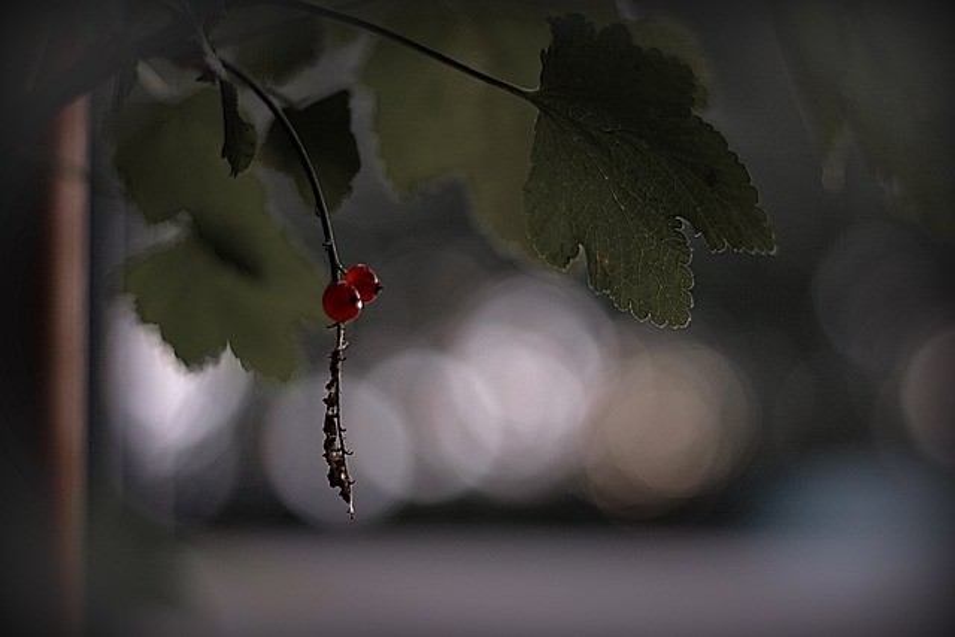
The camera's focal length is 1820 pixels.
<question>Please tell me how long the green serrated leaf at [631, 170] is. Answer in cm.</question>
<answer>7</answer>
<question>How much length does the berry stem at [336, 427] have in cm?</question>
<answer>4</answer>
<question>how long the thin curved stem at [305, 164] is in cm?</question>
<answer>5</answer>
